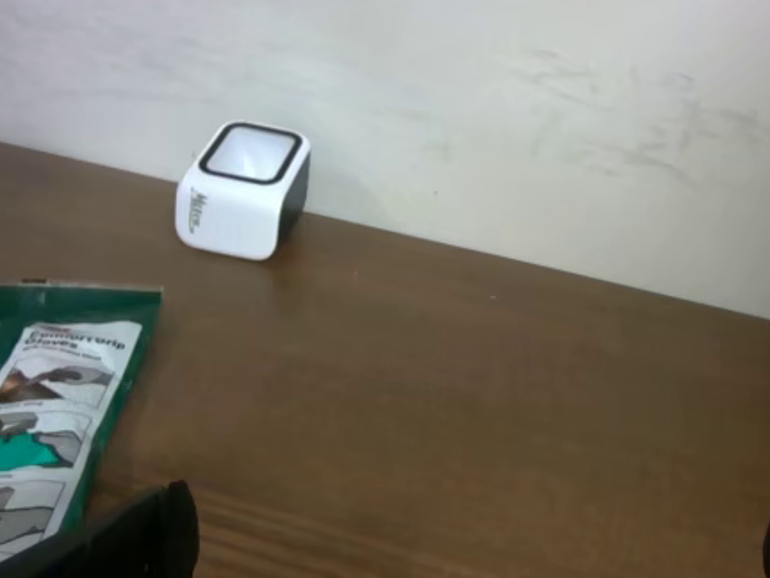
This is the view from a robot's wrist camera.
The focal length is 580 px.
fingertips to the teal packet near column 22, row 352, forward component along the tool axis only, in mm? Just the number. 220
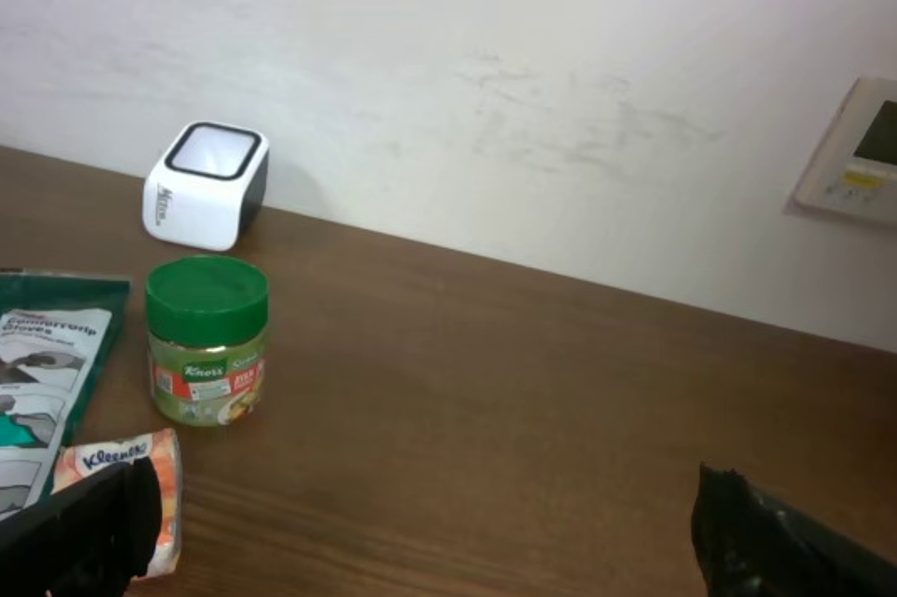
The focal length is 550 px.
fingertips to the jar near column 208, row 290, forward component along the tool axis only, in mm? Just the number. 205
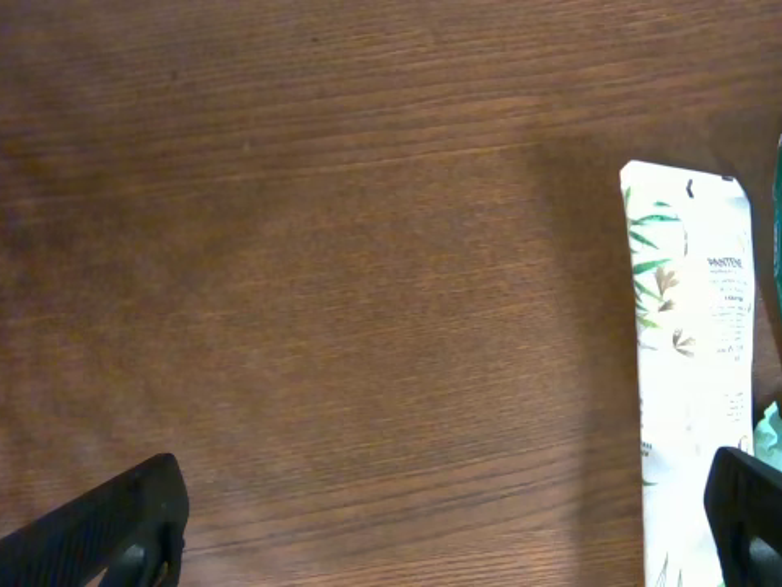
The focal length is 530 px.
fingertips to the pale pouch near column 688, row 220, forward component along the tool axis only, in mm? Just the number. 119
